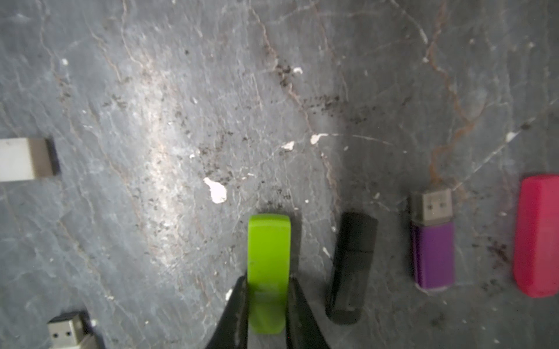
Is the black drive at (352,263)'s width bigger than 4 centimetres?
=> no
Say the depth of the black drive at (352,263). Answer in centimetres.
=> 9 centimetres
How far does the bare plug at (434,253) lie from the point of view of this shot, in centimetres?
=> 9 centimetres
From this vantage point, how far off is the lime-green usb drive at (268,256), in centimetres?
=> 9 centimetres
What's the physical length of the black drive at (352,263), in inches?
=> 2 inches
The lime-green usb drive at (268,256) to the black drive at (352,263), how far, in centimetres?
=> 4 centimetres
